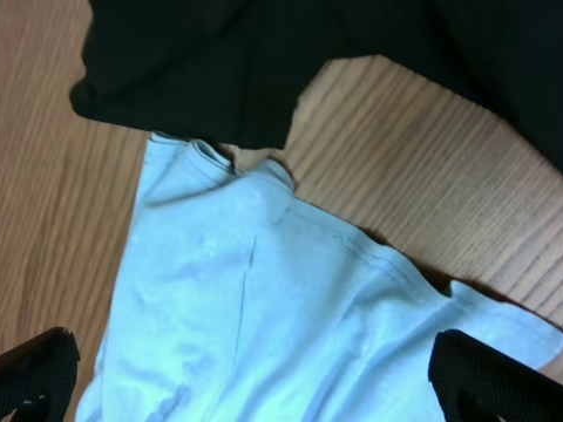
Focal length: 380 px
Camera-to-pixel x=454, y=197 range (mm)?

239 mm.

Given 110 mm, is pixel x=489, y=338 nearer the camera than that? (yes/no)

No.

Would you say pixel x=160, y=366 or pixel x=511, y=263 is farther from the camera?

Pixel x=160, y=366.

